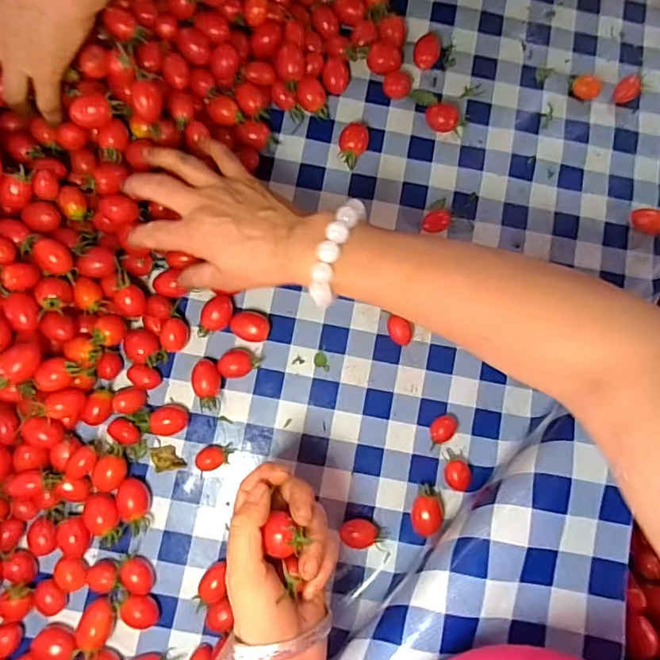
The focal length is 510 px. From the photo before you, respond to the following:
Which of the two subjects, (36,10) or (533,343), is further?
(36,10)

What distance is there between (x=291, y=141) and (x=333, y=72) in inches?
2.99

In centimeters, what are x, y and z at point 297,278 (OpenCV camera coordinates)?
(-2.3, -3.6, 35.3)

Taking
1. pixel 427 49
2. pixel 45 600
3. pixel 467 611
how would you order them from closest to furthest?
pixel 467 611 → pixel 45 600 → pixel 427 49

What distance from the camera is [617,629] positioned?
1.097 feet

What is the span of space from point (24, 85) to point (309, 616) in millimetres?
443

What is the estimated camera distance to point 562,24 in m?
0.524

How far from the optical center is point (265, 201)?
0.373 metres

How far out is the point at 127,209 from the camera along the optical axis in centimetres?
44.2

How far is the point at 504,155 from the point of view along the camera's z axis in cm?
49.1

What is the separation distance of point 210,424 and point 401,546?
194 mm

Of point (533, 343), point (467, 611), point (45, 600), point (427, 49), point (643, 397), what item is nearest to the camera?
point (643, 397)

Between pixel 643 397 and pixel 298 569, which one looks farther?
pixel 298 569

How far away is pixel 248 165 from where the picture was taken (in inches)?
18.63

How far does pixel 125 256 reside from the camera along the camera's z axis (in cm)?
44.3

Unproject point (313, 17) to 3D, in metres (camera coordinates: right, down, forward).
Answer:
(-0.016, -0.301, 0.489)

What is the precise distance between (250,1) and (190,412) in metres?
0.362

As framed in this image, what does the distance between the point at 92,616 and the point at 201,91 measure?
1.460 ft

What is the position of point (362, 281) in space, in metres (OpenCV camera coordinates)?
(0.021, -0.031, 0.325)

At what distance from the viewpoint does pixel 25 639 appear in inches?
15.93

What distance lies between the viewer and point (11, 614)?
0.395 metres

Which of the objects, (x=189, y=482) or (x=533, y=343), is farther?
(x=189, y=482)

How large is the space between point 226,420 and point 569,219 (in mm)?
371
